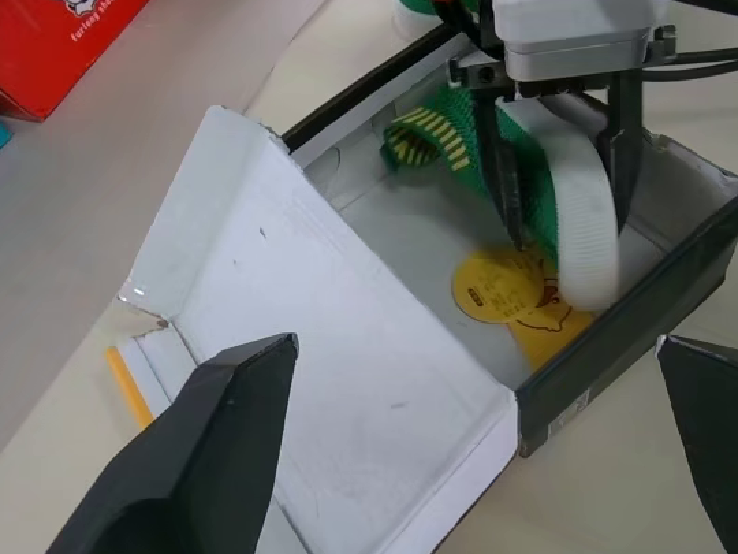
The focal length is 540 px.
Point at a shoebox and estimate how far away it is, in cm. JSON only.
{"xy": [293, 231], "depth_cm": 24.4}
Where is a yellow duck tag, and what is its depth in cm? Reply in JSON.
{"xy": [503, 286], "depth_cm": 27.6}
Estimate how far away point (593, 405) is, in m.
0.236
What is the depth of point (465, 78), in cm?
20.8
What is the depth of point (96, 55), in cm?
41.5
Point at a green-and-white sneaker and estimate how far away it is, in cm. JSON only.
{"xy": [417, 19], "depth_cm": 36.6}
